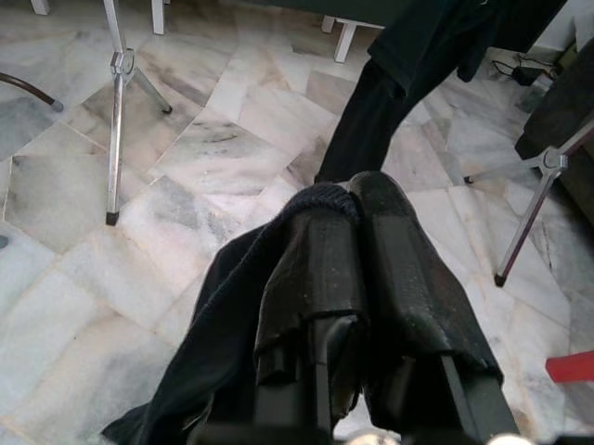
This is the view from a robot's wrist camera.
Prompt: Of the surface at x=495, y=259 and the cloth seen at x=316, y=198, which has the smaller depth?
Response: The cloth seen at x=316, y=198

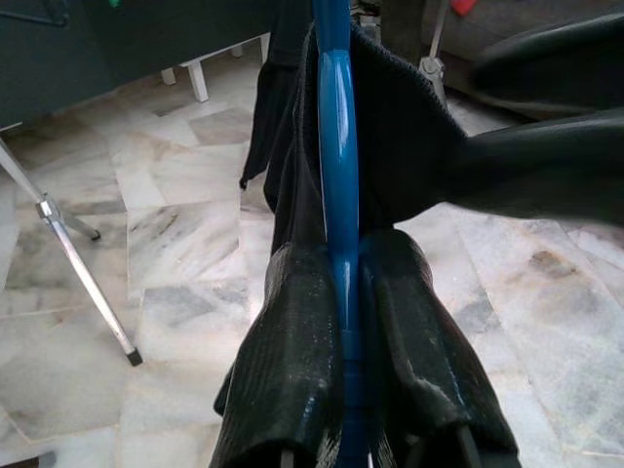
Prompt: Of the surface at x=398, y=317 and the surface at x=320, y=260, which has the smaller depth?
Response: The surface at x=398, y=317

